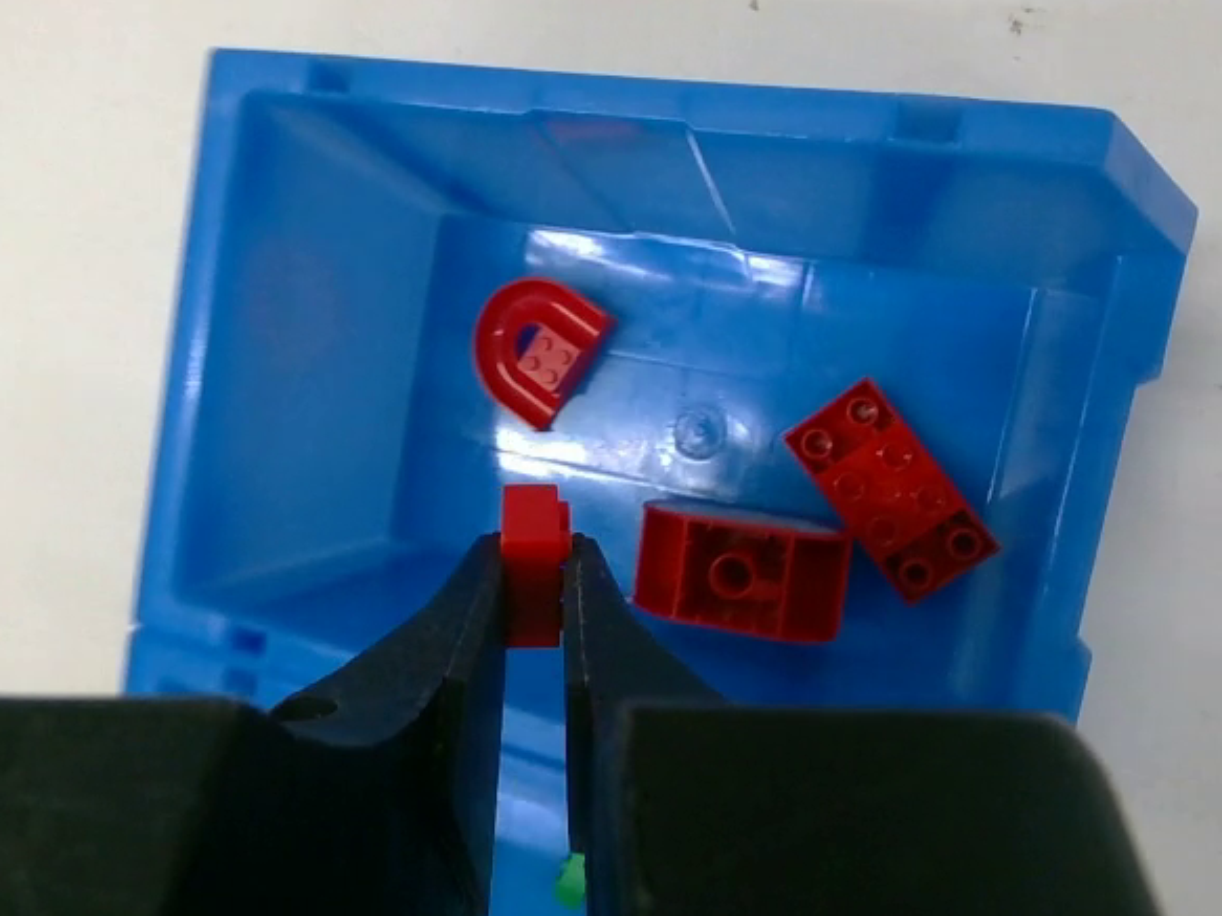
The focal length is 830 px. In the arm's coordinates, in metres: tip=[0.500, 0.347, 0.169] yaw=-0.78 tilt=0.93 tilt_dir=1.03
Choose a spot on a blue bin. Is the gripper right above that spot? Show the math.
Blue bin: pixel (787, 246)
Spot straight below the gripper: (659, 521)
Offset right in the image ≈ 0.038 m
Offset up in the image ≈ 0.085 m
Image right, in the arm's axes = (cos(yaw), sin(yaw)) = (cos(-0.78), sin(-0.78)) = (0.711, -0.703)
Image up, in the arm's axes = (-sin(yaw), cos(yaw)) = (0.703, 0.711)
Move = offset right · image right + offset up · image up = 0.038 · (0.711, -0.703) + 0.085 · (0.703, 0.711) = (0.087, 0.034) m
Goal = tip + move = (0.500, 0.347) + (0.087, 0.034) = (0.587, 0.381) m
Distance to move = √(0.087² + 0.034²) = 0.093 m
Lined up (within 0.02 m)? 0.093 ≥ 0.02, so no
